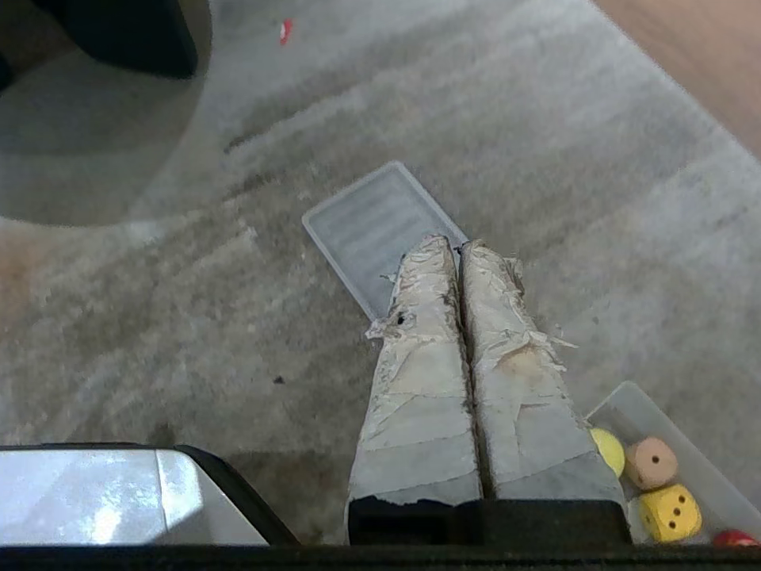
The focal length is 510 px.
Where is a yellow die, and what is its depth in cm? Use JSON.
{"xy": [671, 514], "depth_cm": 54.7}
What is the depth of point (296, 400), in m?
0.68
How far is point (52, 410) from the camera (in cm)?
69.1
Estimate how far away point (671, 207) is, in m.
0.75
